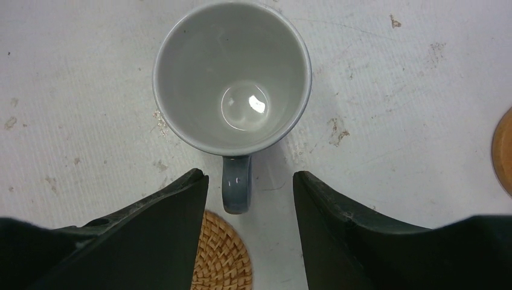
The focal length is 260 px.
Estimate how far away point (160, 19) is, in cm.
20.6
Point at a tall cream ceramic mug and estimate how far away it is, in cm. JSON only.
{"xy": [232, 70], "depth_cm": 14.7}
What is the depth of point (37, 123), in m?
0.206
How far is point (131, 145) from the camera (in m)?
0.202
